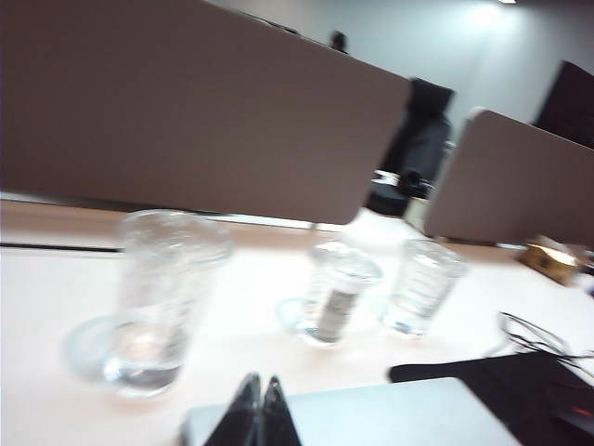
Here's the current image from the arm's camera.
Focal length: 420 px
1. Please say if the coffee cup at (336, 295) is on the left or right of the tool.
Hmm, right.
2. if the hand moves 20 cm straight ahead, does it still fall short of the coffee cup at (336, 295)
Yes.
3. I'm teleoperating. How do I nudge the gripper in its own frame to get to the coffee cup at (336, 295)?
Go 4.3 cm to the right, 23.1 cm down and 32.5 cm forward.
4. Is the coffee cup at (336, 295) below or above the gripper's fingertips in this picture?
In the picture, the coffee cup at (336, 295) is above the gripper's fingertips.
